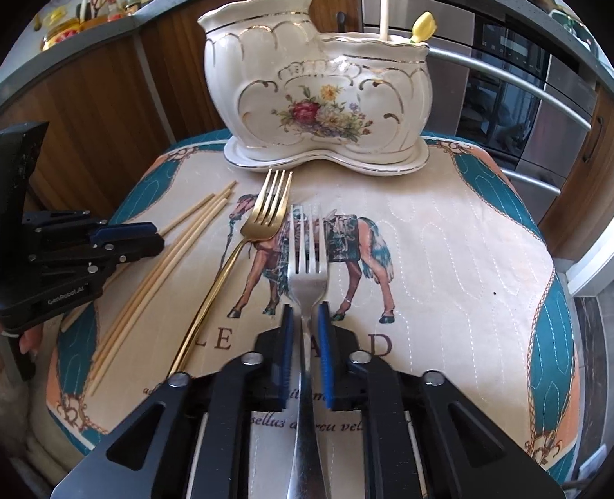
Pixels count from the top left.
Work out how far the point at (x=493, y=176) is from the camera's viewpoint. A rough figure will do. around 0.19 metres
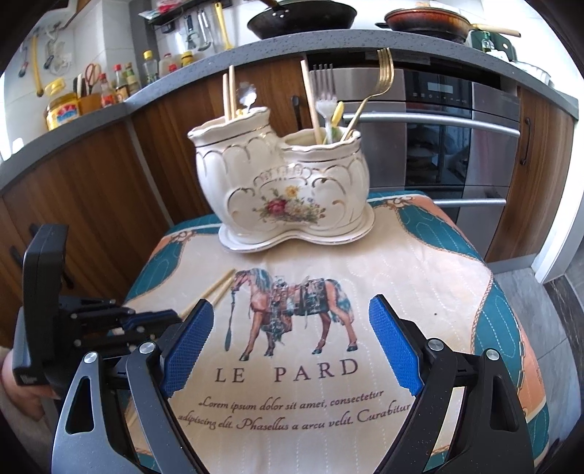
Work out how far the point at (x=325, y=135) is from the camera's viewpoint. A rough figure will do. around 0.22 metres
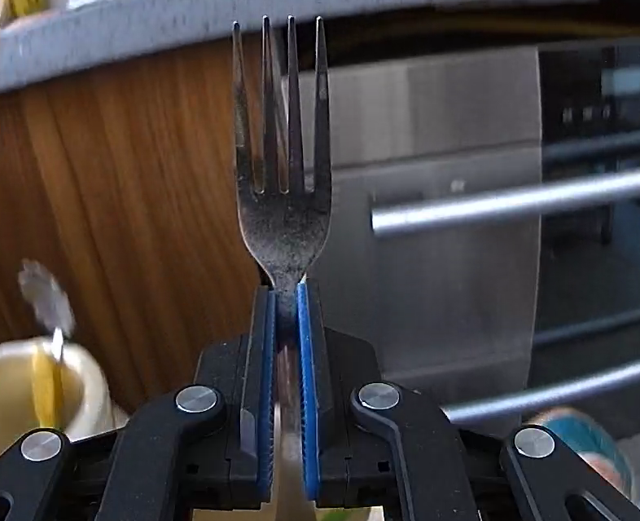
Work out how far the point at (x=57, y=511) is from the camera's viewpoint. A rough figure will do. around 0.06 metres
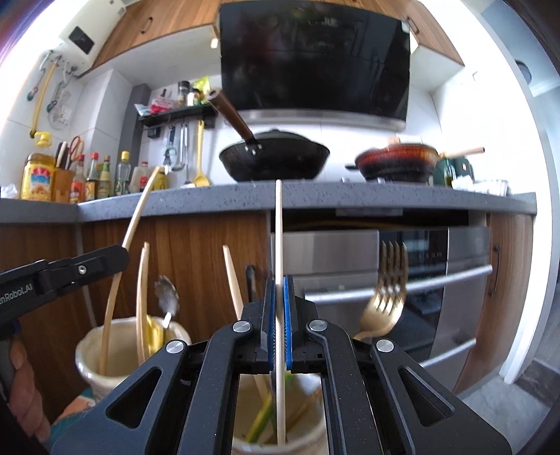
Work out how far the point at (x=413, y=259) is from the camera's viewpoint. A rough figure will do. around 0.38 metres
